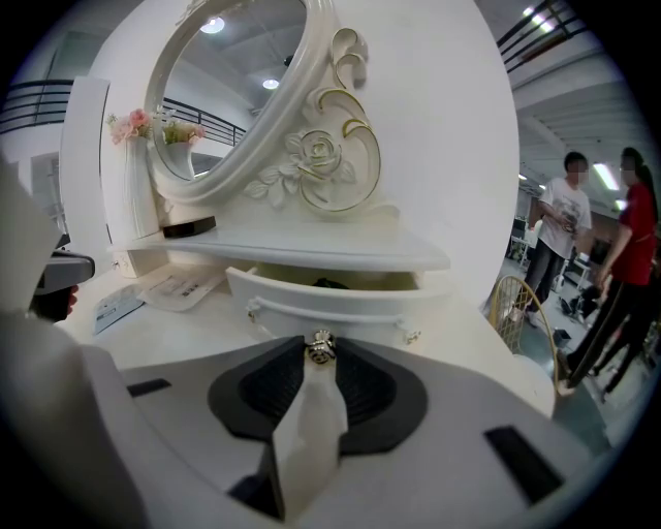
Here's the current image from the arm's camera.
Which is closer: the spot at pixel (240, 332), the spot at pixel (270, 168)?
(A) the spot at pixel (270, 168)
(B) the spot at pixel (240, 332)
B
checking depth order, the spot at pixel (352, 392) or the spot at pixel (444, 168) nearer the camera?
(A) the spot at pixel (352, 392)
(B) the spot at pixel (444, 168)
A
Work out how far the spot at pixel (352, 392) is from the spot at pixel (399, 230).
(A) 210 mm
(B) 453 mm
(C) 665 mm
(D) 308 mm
A
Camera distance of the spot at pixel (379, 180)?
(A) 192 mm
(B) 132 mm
A
